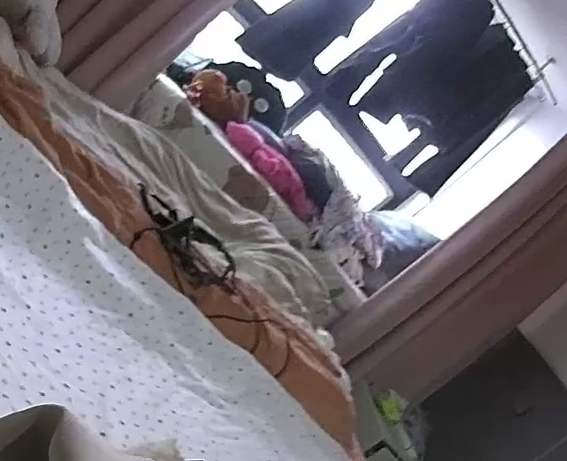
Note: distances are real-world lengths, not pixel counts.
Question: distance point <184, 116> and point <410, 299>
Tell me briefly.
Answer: Around 1.1 m, point to point.

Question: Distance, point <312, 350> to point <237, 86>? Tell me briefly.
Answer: I get 1.5 m.

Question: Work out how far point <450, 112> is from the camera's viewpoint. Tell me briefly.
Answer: Roughly 2.2 m from the viewpoint.

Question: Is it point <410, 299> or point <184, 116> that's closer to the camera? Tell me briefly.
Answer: It looks like point <184, 116> is nearer.

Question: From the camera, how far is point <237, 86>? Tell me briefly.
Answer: About 2.2 m from the camera.

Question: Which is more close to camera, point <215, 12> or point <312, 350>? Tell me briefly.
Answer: It looks like point <312, 350> is nearer.

